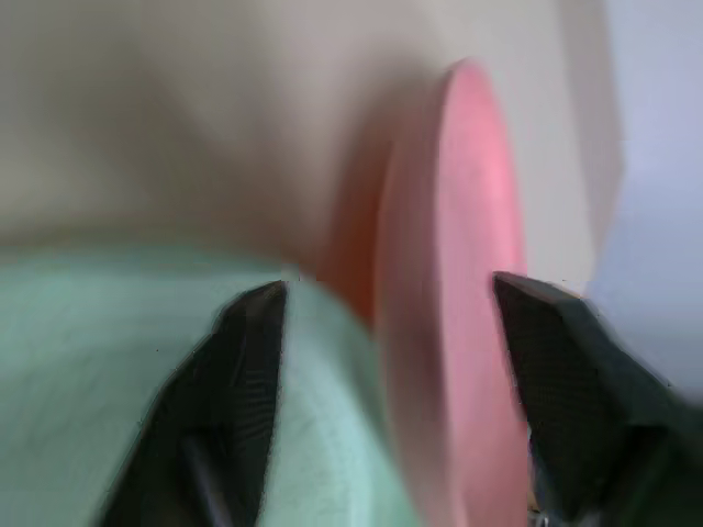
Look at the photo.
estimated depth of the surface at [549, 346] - 0.08 m.
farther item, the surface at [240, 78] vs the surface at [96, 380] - The surface at [240, 78].
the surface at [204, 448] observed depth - 0.06 m.
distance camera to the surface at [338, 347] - 0.15 m.
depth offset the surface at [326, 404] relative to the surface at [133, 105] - 0.04 m.
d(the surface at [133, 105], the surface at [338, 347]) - 0.09 m.
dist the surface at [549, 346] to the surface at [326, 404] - 0.09 m.
